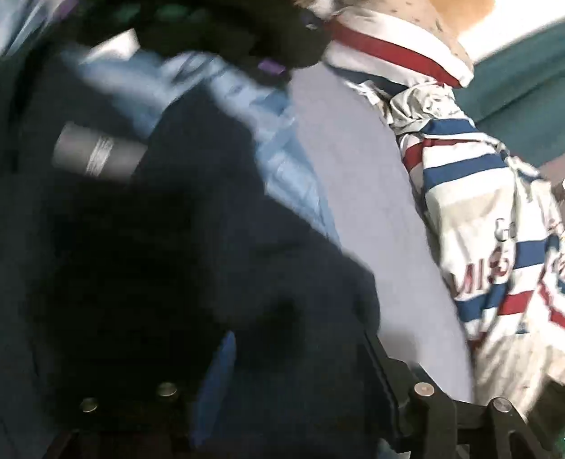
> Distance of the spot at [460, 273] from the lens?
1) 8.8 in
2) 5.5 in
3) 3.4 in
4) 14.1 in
4) 14.1 in
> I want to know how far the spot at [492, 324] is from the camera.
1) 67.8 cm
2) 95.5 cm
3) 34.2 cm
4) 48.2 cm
3) 34.2 cm
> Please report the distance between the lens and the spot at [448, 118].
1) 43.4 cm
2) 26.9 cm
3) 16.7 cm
1) 43.4 cm
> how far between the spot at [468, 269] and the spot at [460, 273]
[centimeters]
1.5 cm
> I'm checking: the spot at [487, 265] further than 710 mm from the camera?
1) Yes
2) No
2) No
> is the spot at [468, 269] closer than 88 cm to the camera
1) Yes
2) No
1) Yes
